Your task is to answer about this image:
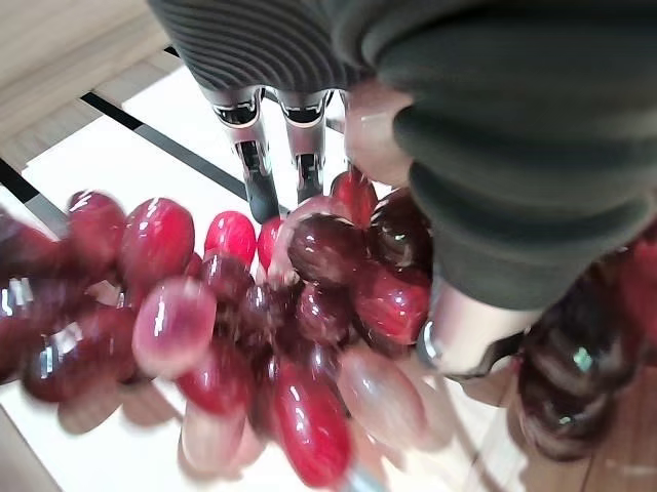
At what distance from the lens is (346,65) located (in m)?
0.07

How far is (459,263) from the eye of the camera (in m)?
0.07

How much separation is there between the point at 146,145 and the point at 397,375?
193mm

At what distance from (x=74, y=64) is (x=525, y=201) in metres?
0.29

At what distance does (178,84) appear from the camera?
22.2 cm

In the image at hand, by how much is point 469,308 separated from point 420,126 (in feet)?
0.13

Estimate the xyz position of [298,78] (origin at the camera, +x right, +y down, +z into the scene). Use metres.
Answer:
(-0.009, -0.044, 0.076)

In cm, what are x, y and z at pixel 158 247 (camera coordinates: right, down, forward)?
(-5.7, -0.6, 10.5)

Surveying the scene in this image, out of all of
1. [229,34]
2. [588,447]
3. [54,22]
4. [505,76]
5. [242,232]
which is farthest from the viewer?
[54,22]

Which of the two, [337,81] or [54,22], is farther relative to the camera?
[54,22]

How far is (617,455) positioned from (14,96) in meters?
0.35

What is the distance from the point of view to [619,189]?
0.155ft

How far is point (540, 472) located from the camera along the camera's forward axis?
108 mm

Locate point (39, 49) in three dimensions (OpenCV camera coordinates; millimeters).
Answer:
(-188, -138, 202)

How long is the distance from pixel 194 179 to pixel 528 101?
17.3 centimetres

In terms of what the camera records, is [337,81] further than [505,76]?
Yes

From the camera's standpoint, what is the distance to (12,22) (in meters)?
0.19

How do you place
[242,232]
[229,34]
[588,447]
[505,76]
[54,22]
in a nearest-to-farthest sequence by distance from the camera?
1. [505,76]
2. [229,34]
3. [588,447]
4. [242,232]
5. [54,22]

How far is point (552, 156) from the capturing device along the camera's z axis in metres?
0.05

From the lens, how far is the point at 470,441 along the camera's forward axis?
0.379 feet

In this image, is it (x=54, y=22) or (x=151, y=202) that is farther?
(x=54, y=22)

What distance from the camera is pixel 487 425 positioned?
117 mm

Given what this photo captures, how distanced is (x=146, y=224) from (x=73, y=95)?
192mm
